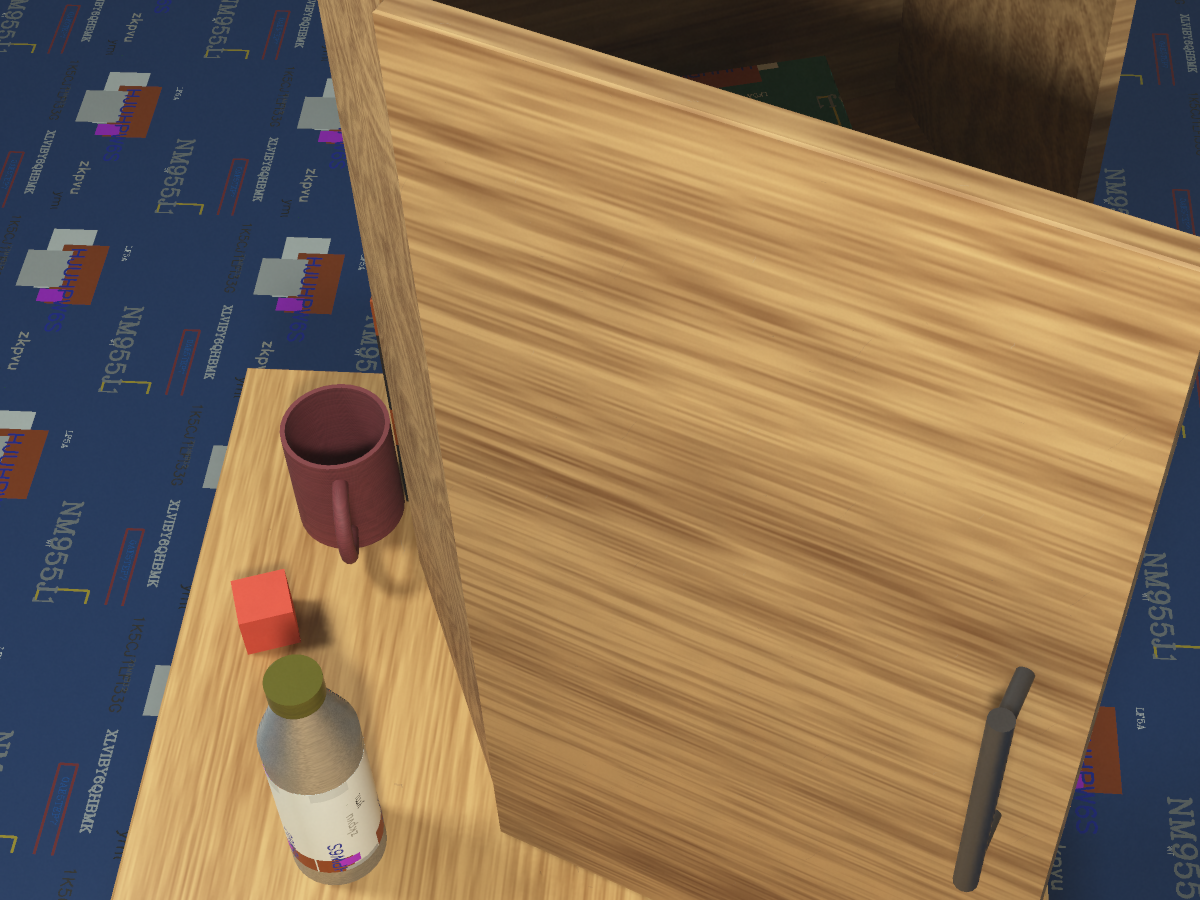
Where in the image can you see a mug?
(350, 489)

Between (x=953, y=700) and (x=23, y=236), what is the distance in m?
1.87

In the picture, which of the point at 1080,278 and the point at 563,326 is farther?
the point at 563,326

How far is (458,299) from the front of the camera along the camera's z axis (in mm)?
783

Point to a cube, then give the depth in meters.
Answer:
(265, 611), 1.199 meters

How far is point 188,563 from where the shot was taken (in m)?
2.13

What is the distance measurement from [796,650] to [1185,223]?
5.553 ft

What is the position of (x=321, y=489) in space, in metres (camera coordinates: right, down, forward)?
(-0.168, 0.024, 1.220)

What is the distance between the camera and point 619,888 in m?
1.11

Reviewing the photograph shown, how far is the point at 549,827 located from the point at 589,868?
3.6 centimetres

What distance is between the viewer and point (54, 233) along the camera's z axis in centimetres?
245.2

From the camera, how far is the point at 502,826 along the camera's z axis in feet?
3.70

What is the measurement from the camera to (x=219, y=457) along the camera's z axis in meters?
2.22

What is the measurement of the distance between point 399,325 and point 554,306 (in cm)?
21.3

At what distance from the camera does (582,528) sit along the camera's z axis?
0.86 m

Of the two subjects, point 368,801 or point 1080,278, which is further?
point 368,801

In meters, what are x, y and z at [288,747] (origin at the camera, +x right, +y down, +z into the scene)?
(-0.157, 0.150, 1.021)

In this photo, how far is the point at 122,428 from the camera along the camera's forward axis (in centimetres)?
225.5

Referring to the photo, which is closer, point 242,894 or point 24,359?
point 242,894
